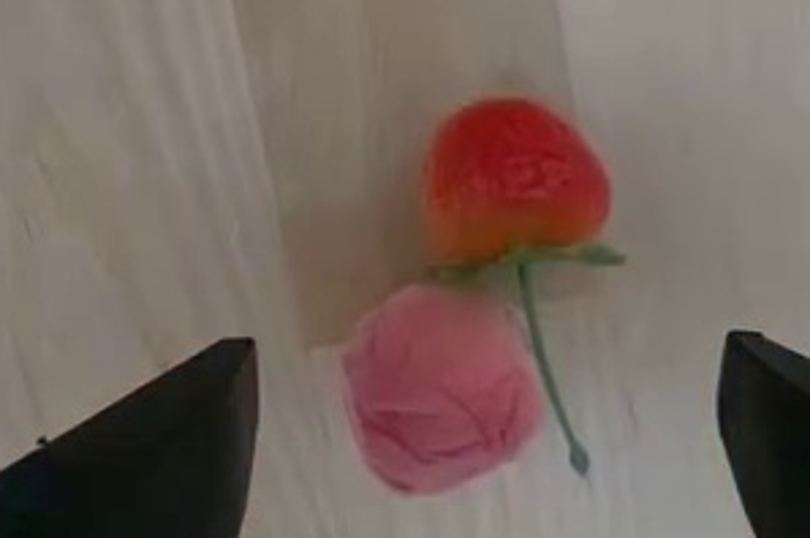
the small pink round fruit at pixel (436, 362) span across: 27 millimetres
